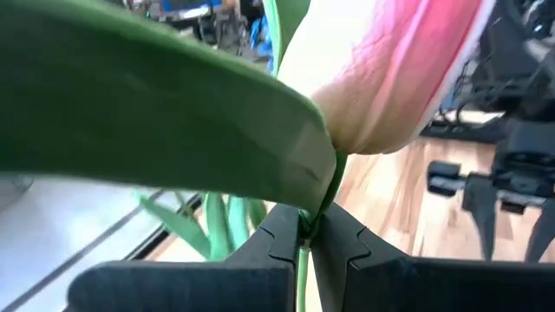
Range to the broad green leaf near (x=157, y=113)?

About 49 mm.

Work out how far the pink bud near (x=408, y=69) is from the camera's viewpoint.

About 78 mm.

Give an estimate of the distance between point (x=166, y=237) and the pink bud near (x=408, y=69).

About 545 mm.

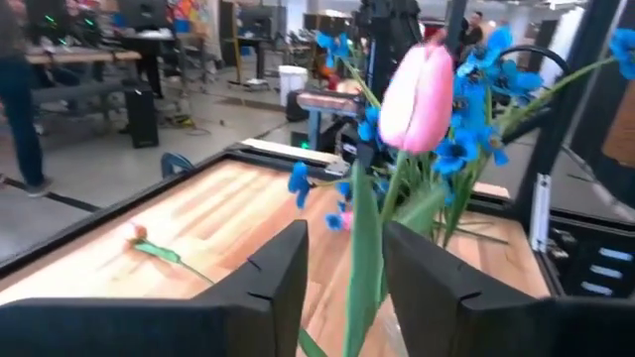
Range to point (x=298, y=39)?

About 4974 mm.

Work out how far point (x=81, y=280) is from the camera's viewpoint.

About 441 mm.

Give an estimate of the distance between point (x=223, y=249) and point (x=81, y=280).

About 194 mm.

